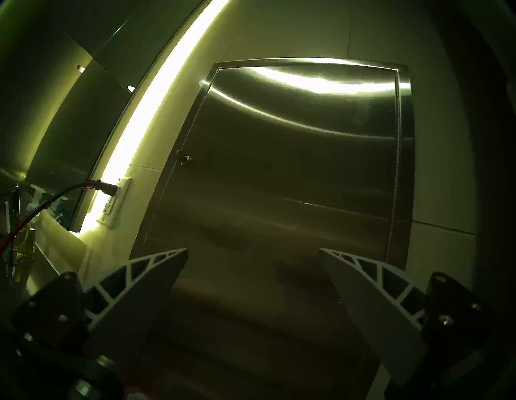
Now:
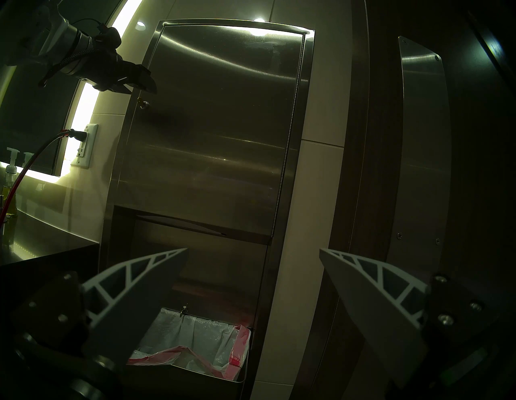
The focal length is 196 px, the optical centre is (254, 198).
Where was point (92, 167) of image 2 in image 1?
[117, 226]
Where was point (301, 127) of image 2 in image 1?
[410, 204]
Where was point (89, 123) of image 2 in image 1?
[123, 176]
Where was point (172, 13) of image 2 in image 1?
[227, 56]
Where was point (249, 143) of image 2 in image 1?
[323, 226]
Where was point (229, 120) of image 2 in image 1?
[294, 189]
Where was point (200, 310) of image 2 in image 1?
out of view
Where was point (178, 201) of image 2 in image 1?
[208, 302]
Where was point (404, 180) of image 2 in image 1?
out of view
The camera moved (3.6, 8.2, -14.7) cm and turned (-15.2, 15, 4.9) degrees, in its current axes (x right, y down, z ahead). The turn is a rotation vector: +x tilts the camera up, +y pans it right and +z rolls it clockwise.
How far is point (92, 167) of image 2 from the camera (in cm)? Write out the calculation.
Same point in image 1: (117, 226)
Lens distortion: too large to triangulate
Depth ~ 45.6 cm
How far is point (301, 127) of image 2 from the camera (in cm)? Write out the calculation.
Same point in image 1: (410, 204)
Lens distortion: too large to triangulate
Depth ~ 43.2 cm
